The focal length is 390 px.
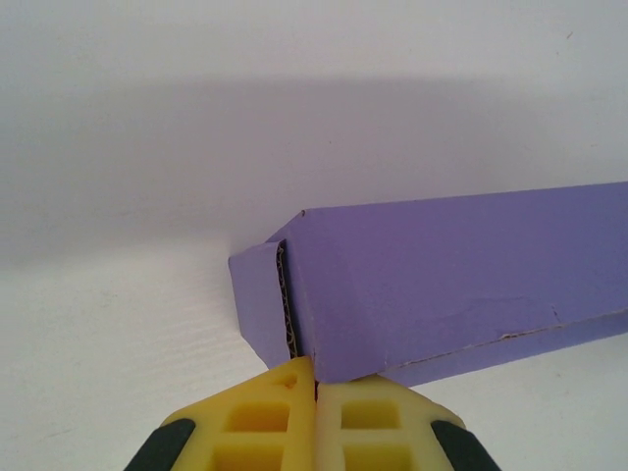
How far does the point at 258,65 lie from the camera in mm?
193

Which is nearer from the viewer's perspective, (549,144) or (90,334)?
(90,334)

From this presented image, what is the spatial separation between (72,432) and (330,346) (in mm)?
145

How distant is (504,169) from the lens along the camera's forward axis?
23.8 cm

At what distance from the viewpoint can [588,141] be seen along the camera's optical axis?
26.2 centimetres

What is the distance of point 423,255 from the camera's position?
0.101 metres

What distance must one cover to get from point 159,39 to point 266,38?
0.169ft

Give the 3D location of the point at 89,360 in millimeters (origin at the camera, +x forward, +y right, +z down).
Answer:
(166, -96, 54)

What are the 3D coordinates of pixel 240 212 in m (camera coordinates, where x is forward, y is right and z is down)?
(0.188, -0.034, -0.011)

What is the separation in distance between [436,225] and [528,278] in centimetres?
3.0

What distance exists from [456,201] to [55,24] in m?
0.182

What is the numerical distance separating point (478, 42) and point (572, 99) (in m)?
0.082

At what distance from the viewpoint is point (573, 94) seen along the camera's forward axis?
259 millimetres

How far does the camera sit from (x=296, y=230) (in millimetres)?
96

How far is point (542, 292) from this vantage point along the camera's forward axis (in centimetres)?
10.7

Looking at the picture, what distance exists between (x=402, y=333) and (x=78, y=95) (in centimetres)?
16.9

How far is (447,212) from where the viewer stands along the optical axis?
0.362 feet

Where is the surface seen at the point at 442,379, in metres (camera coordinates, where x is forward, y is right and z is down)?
(0.219, 0.075, 0.082)

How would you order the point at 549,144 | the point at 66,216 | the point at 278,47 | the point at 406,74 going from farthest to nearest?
the point at 549,144 → the point at 406,74 → the point at 278,47 → the point at 66,216

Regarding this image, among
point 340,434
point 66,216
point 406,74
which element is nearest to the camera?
point 340,434

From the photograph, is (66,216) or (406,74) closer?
(66,216)

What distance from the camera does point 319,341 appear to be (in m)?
0.084

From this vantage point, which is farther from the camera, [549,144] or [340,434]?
[549,144]
